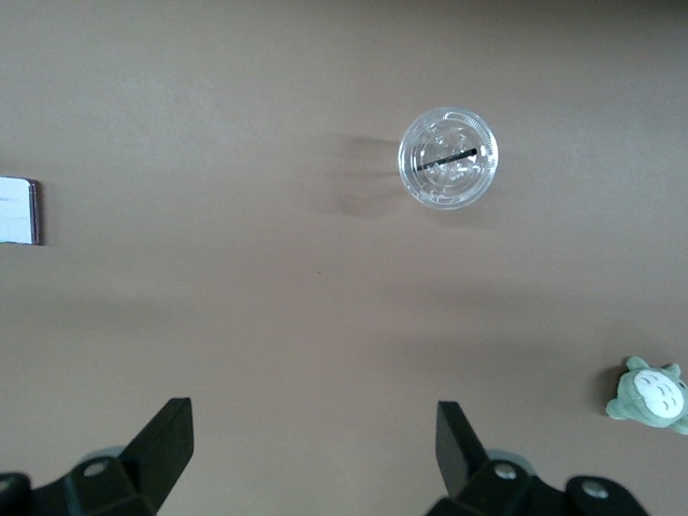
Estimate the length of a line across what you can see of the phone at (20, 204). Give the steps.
Physical size ≈ 8.3 cm
Endpoints: (20, 178), (20, 243)
Size in pixels = 243 - 178 = 65 px
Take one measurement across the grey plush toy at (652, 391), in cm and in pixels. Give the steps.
Physical size ≈ 7.9 cm
Endpoints: (646, 424), (658, 367)
Size in pixels = √((658 - 646)² + (424 - 367)²) = 58 px
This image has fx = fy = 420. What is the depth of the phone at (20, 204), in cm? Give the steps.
Distance from the camera = focal length · physical size / size in pixels = 420 · 8.3 / 65 = 53.6 cm
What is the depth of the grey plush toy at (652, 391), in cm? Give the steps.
Distance from the camera = focal length · physical size / size in pixels = 420 · 7.9 / 58 = 57.2 cm
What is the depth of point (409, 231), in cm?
56.0
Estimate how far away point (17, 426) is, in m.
0.605
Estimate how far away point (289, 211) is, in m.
0.555
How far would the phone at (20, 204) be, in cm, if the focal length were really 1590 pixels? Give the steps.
Distance from the camera = focal length · physical size / size in pixels = 1590 · 8.3 / 65 = 203.0 cm
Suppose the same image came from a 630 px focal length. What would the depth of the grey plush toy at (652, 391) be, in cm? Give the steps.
Distance from the camera = focal length · physical size / size in pixels = 630 · 7.9 / 58 = 85.8 cm
